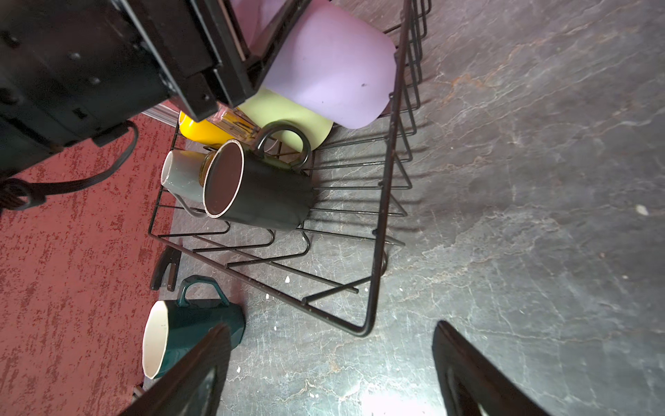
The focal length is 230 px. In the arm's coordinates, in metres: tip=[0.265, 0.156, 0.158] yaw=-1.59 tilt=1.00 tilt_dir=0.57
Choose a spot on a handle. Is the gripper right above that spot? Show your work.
Handle: at (195, 279)
Spot straight below the gripper: (369, 327)
Offset right in the image ≈ -0.280 m
Offset up in the image ≈ 0.023 m
Image right, in the arm's axes = (cos(yaw), sin(yaw)) = (cos(-1.59), sin(-1.59)) = (-0.019, -1.000)
Image up, in the arm's axes = (-sin(yaw), cos(yaw)) = (1.000, -0.019)
Move = offset right × image right + offset up × image up = -0.280 × (-0.019, -1.000) + 0.023 × (1.000, -0.019) = (0.028, 0.280) m
New position = tip + move = (0.265, 0.156) + (0.028, 0.280) = (0.293, 0.436) m
Distance to move = √(0.028² + 0.280²) = 0.281 m
Lined up (within 0.02 m)? 0.281 ≥ 0.02, so no
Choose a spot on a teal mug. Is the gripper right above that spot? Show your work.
Teal mug: at (181, 321)
Spot straight below the gripper: (369, 327)
Offset right in the image ≈ -0.281 m
Offset up in the image ≈ -0.024 m (measured in the arm's xy plane; from this camera angle, the point appears above the landing spot)
Image right, in the arm's axes = (cos(yaw), sin(yaw)) = (cos(-1.59), sin(-1.59)) = (-0.019, -1.000)
Image up, in the arm's axes = (-sin(yaw), cos(yaw)) = (1.000, -0.019)
Move = offset right × image right + offset up × image up = -0.281 × (-0.019, -1.000) + (-0.024) × (1.000, -0.019) = (-0.019, 0.281) m
New position = tip + move = (0.265, 0.156) + (-0.019, 0.281) = (0.246, 0.437) m
Distance to move = √((-0.019)² + 0.281²) = 0.282 m
Lined up (within 0.02 m)? 0.282 ≥ 0.02, so no
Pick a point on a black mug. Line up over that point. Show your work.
Black mug: at (257, 189)
Spot straight below the gripper: (369, 327)
Offset right in the image ≈ -0.125 m
Offset up in the image ≈ 0.101 m
Image right, in the arm's axes = (cos(yaw), sin(yaw)) = (cos(-1.59), sin(-1.59)) = (-0.019, -1.000)
Image up, in the arm's axes = (-sin(yaw), cos(yaw)) = (1.000, -0.019)
Move = offset right × image right + offset up × image up = -0.125 × (-0.019, -1.000) + 0.101 × (1.000, -0.019) = (0.103, 0.123) m
New position = tip + move = (0.265, 0.156) + (0.103, 0.123) = (0.368, 0.279) m
Distance to move = √(0.103² + 0.123²) = 0.160 m
Lined up to begin with (within 0.02 m)? 0.160 ≥ 0.02, so no
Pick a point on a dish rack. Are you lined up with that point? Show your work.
Dish rack: at (356, 162)
Spot straight below the gripper: (369, 327)
Offset right in the image ≈ -0.078 m
Offset up in the image ≈ 0.155 m
Image right, in the arm's axes = (cos(yaw), sin(yaw)) = (cos(-1.59), sin(-1.59)) = (-0.019, -1.000)
Image up, in the arm's axes = (-sin(yaw), cos(yaw)) = (1.000, -0.019)
Move = offset right × image right + offset up × image up = -0.078 × (-0.019, -1.000) + 0.155 × (1.000, -0.019) = (0.156, 0.075) m
New position = tip + move = (0.265, 0.156) + (0.156, 0.075) = (0.421, 0.231) m
Distance to move = √(0.156² + 0.075²) = 0.173 m
Lined up (within 0.02 m)? 0.173 ≥ 0.02, so no
